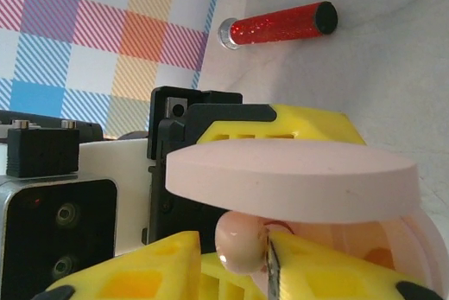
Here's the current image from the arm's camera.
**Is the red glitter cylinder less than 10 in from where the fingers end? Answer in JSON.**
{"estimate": false}

